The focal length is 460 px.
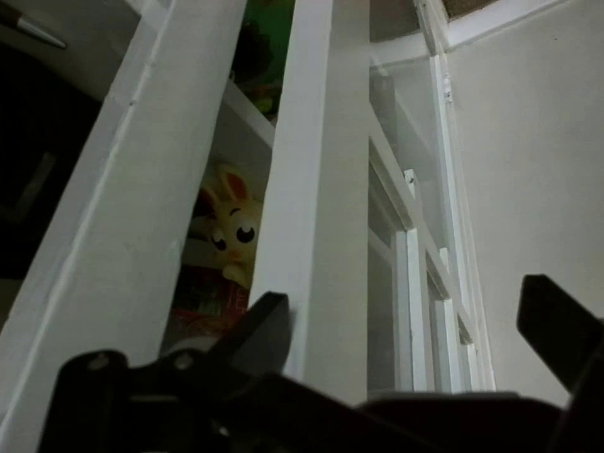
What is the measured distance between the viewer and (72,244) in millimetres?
157

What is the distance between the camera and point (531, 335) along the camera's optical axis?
150 mm

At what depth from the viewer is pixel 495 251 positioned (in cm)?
68.3

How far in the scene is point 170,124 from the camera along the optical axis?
0.675 feet

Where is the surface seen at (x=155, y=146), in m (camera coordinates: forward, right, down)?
(0.195, -0.061, -0.034)

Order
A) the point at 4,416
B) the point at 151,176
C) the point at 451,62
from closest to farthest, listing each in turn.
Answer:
the point at 4,416 → the point at 151,176 → the point at 451,62

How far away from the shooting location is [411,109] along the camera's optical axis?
710 mm

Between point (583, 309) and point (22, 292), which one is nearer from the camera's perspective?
point (583, 309)

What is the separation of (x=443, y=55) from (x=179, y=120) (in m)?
0.792

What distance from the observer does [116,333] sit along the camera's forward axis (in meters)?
0.159

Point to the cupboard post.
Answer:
[157,188]

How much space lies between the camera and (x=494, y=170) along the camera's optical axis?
741 mm

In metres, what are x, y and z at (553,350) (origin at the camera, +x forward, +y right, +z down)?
(0.136, 0.075, 0.037)

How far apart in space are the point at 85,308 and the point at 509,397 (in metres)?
0.127

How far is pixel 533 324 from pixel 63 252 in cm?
15.8

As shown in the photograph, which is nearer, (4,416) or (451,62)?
(4,416)

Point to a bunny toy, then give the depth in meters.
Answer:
(236,233), 0.356 meters

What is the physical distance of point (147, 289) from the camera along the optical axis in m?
0.174

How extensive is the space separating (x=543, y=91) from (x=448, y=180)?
23.9 cm
